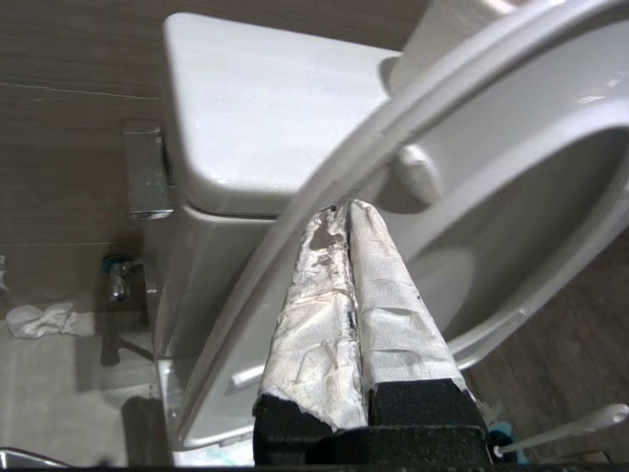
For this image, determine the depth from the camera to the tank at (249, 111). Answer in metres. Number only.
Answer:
0.288
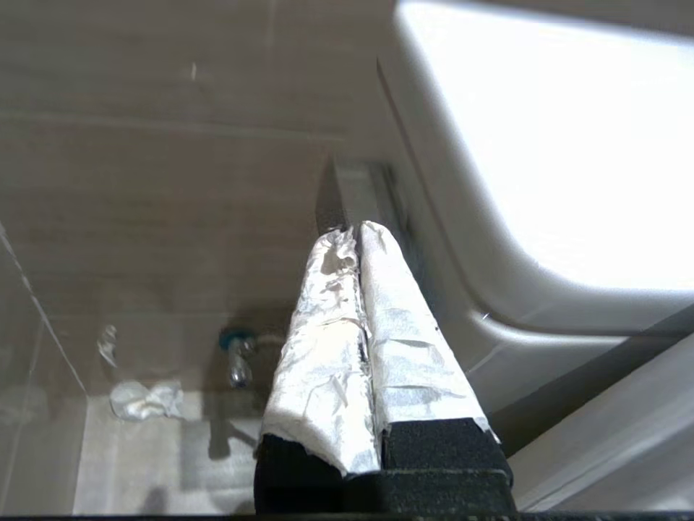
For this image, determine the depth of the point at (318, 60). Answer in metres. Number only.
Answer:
0.367
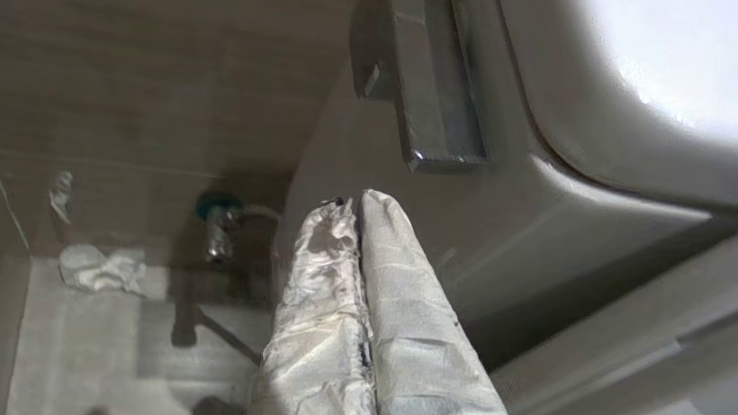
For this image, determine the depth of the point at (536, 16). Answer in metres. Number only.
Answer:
0.177
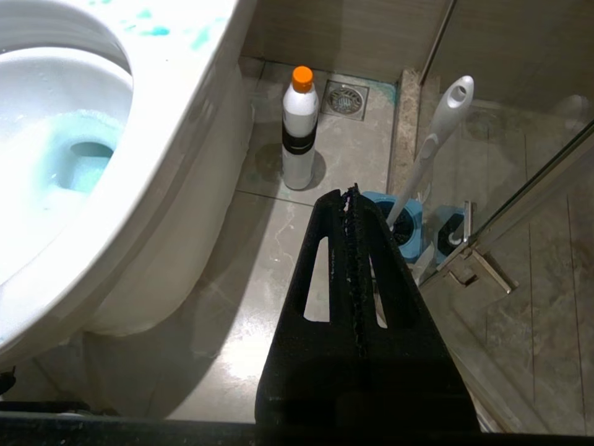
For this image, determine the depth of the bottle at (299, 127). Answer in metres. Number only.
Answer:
0.642
